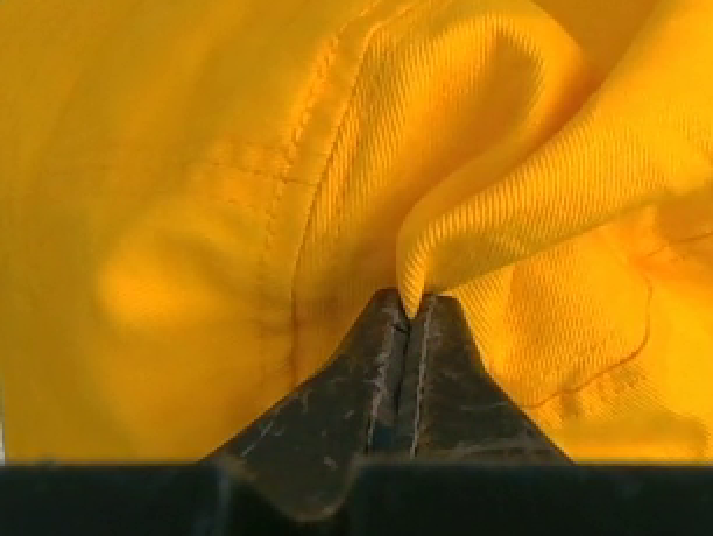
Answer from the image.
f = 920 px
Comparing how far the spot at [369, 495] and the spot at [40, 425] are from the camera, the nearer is the spot at [369, 495].
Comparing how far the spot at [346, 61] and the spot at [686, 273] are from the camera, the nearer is the spot at [346, 61].
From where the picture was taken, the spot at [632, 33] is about 6.2 inches away.
